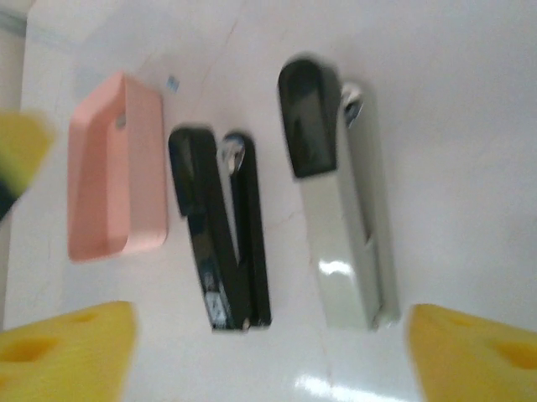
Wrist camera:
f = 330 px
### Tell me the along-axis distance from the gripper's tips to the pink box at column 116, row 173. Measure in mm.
About 294 millimeters.

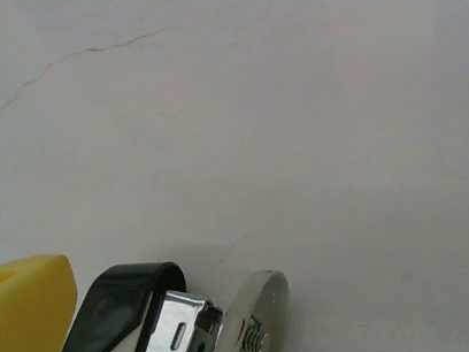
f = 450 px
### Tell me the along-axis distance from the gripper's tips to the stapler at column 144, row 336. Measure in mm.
About 23 millimeters.

